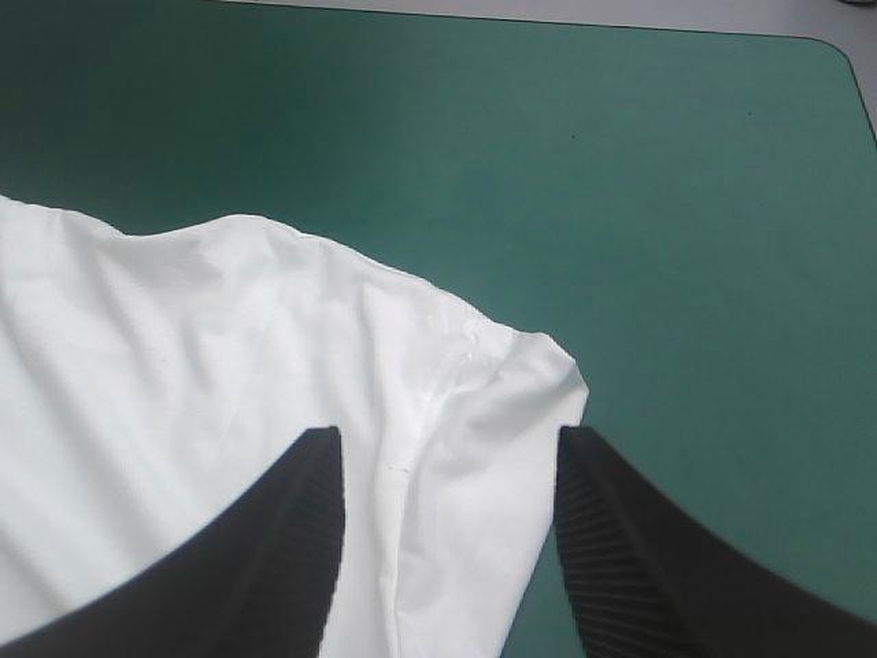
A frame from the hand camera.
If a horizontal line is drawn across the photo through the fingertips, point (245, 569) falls below it.
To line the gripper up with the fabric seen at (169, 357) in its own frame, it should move 16.2 centimetres left and 10.4 centimetres down.
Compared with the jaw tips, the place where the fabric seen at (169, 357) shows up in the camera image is higher.
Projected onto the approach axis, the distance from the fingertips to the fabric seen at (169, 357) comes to 26.4 centimetres.
